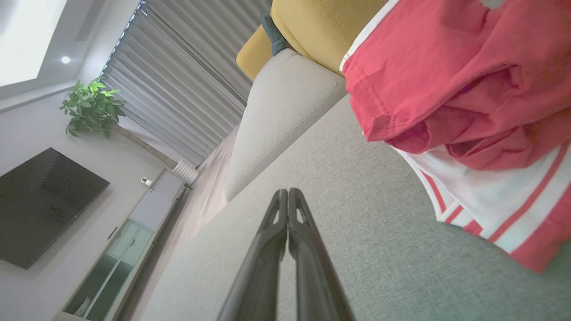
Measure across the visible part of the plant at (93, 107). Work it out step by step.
Actual span ~ 79.6 cm
Edge pixels: (73, 136), (107, 89)
Span in pixels = sqrt((107 - 73)**2 + (136 - 89)**2) = 58 px
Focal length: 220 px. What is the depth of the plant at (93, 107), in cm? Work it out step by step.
Depth = focal length * actual span / span in pixels = 220 * 79.6 / 58 = 301.9 cm
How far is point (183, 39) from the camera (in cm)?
324.9
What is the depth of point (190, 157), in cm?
429.7
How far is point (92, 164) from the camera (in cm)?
272.7
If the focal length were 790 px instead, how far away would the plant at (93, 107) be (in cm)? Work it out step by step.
Depth = focal length * actual span / span in pixels = 790 * 79.6 / 58 = 1084.2 cm
